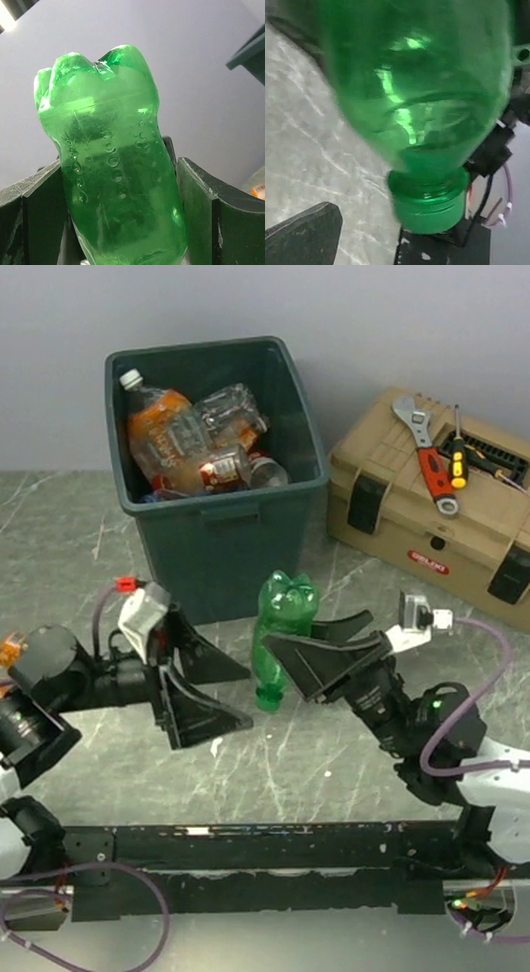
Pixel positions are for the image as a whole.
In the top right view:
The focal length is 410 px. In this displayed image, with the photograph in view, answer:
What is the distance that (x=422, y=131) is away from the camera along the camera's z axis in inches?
4.96

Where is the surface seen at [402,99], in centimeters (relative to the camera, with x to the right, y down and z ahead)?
(0.2, -1.0, 12.2)

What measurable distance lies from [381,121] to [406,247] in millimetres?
386

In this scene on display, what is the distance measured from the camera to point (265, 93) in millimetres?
577

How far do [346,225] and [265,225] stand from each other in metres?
0.085

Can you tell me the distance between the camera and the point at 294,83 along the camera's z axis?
0.612 metres

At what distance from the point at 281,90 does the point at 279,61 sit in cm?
6.2

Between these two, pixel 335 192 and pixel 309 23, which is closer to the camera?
pixel 309 23

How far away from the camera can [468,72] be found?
11.8 cm

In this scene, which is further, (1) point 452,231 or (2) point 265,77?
(2) point 265,77

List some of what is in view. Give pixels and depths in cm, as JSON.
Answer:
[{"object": "green bottle", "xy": [422, 76], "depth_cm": 11.8}]

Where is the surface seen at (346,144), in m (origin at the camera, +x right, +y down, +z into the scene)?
(-0.065, 0.017, 0.569)

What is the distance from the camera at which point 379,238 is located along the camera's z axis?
1.581 ft

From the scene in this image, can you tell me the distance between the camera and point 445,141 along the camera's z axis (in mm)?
128

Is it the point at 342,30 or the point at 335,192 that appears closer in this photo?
the point at 342,30

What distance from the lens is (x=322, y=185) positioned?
19.93 inches

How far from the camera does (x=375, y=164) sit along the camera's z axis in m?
0.564
